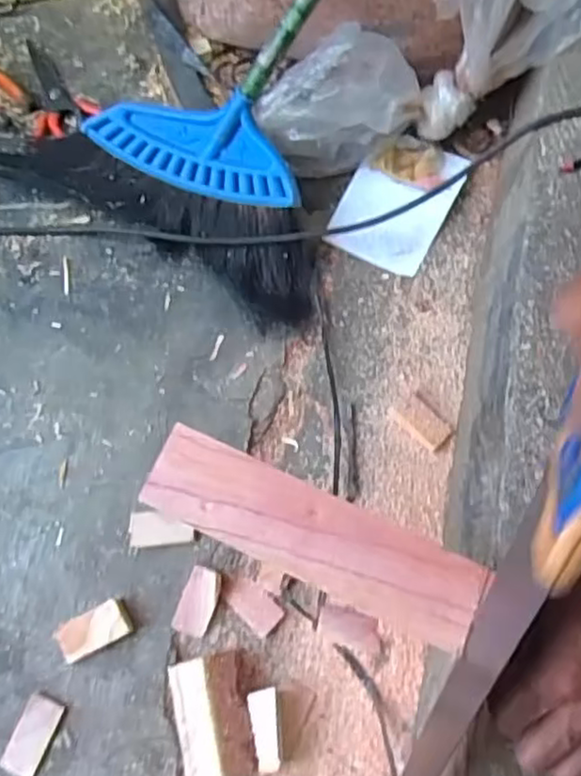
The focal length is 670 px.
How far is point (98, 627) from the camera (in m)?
0.555
